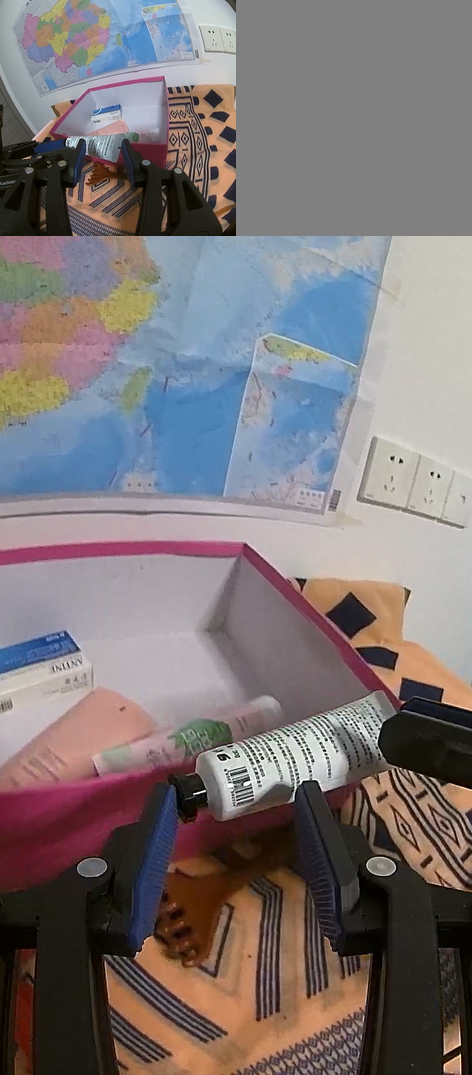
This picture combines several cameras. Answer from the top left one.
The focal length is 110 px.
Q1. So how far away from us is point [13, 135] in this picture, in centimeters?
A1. around 91.4 cm

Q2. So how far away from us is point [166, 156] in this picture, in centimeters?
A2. around 16.1 cm

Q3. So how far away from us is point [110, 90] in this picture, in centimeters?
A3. around 40.0 cm

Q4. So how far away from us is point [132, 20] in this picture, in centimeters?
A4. around 24.6 cm

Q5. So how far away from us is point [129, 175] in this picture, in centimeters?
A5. around 8.1 cm

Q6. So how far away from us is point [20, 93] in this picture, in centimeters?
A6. around 80.2 cm

